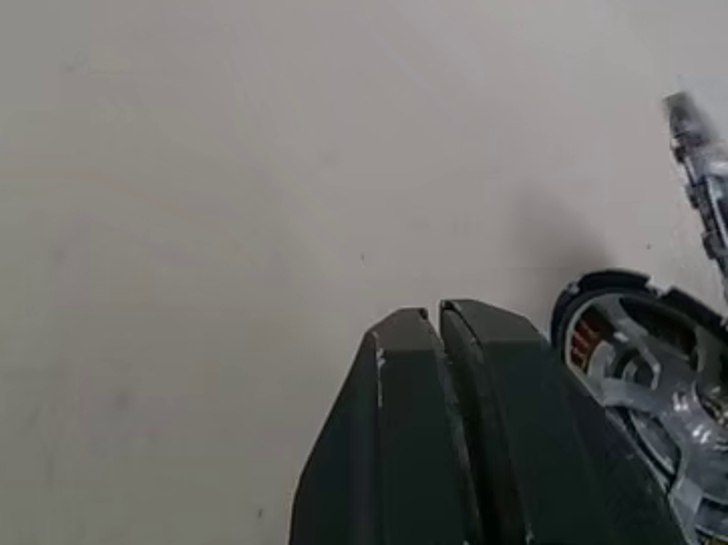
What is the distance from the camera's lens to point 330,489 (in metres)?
0.07

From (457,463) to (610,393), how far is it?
0.413 feet

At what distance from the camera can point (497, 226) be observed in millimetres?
243

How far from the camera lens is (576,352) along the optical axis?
0.19 meters

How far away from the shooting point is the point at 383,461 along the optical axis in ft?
0.22

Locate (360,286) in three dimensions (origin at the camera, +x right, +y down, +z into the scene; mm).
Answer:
(-1, 3, 197)

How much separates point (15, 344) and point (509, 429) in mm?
106

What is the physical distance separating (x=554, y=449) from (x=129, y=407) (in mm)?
99

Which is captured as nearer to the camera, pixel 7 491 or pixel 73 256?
pixel 7 491

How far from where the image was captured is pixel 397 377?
7.8 centimetres

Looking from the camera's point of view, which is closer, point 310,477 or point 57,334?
point 310,477

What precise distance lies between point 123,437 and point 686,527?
11.6 cm

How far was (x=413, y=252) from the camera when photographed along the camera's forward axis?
0.21 meters

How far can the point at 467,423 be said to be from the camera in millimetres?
74

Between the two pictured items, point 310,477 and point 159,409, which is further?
point 159,409

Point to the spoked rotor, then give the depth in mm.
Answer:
[672,399], 188 mm

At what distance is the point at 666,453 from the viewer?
0.18 meters

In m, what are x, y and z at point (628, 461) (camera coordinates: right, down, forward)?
(0.023, 0.016, 0.070)
